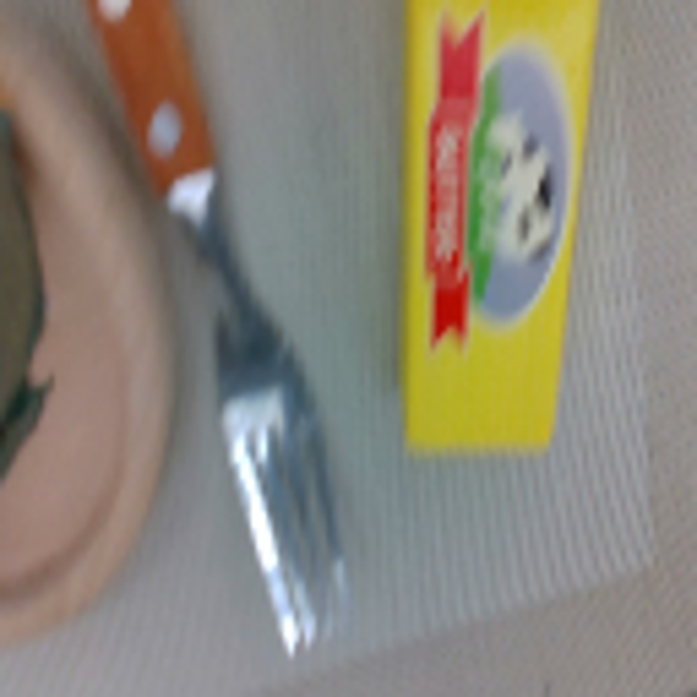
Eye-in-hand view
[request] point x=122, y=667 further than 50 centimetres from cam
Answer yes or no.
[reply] no
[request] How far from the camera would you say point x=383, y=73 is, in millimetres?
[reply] 175
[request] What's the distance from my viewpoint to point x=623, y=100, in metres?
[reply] 0.177
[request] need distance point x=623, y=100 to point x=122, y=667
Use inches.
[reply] 8.2
